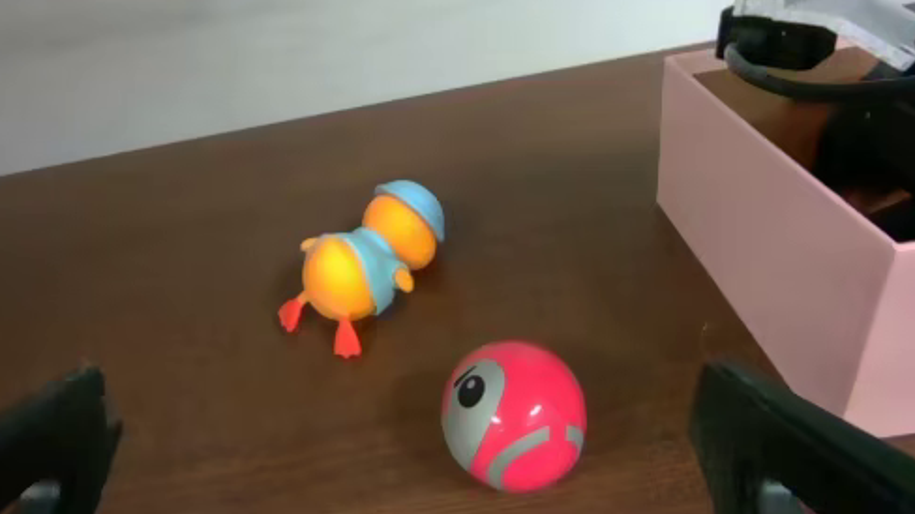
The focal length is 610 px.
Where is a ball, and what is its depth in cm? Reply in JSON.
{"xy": [512, 409], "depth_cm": 22.5}
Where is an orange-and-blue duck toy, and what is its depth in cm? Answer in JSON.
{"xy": [359, 263], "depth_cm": 33.5}
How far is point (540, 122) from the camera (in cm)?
53.5
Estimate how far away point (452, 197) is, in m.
0.455
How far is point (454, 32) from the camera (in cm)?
60.2
